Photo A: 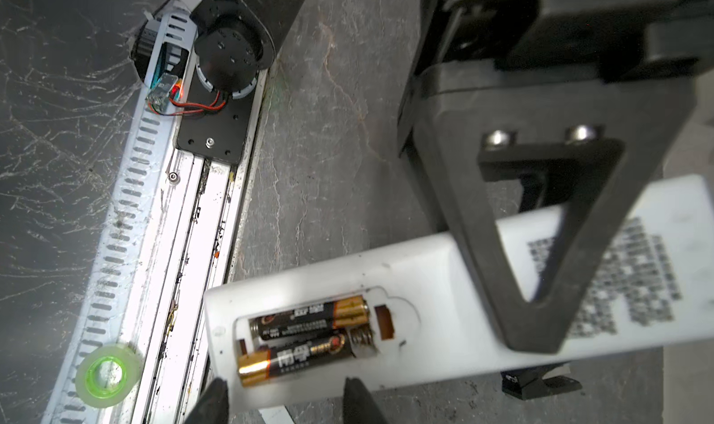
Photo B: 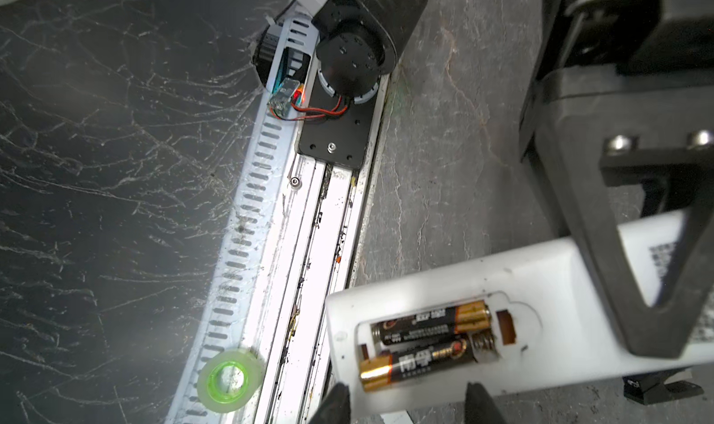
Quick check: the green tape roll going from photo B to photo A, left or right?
Left

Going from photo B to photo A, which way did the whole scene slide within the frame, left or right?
Left

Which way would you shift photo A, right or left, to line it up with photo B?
Right

